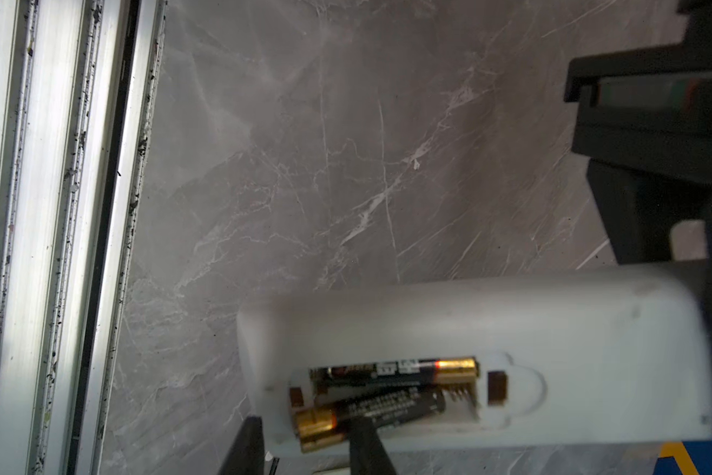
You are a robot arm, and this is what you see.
Does moving the white remote control at pixel 537,329 leftward, as the camera sees it, eat into the gap between it and the aluminium rail at pixel 31,195? yes
To tow the aluminium rail at pixel 31,195 toward the nearer side edge of the picture, do you pull it right? no
After turning the image 90 degrees clockwise, is the white remote control at pixel 537,329 above or below the batteries at pixel 402,368? below
A scanner reads this picture one horizontal line at a time, beginning with the bottom line. Which of the white remote control at pixel 537,329 or the aluminium rail at pixel 31,195 does it reach first? the white remote control
